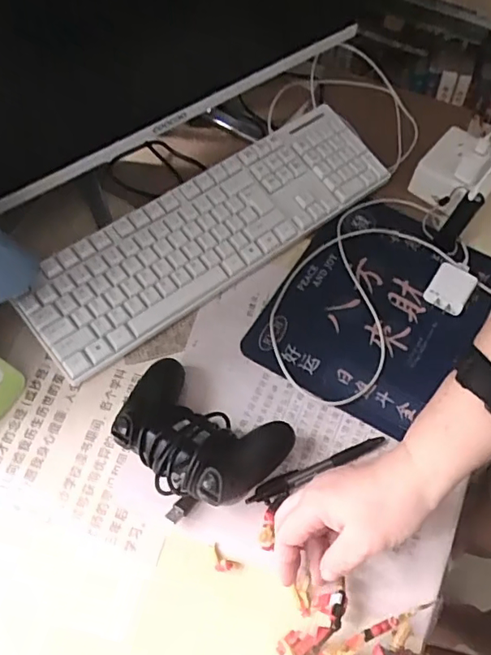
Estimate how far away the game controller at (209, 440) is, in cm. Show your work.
Opposite edges: (124, 400), (264, 480)
True span across the view: about 13.9 cm
Apparent span = sqrt((264 - 124)^2 + (480 - 400)^2) = 161 px
Focal length: about 540 px
Distance from the camera = focal length * true span / apparent span = 540 * 13.9 / 161 = 46.6 cm
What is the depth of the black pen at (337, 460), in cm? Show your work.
Opposite edges: (245, 502), (385, 441)
True span across the view: about 14.1 cm
Apparent span = sqrt((385 - 245)^2 + (502 - 441)^2) = 153 px
Distance from the camera = focal length * true span / apparent span = 540 * 14.1 / 153 = 49.8 cm
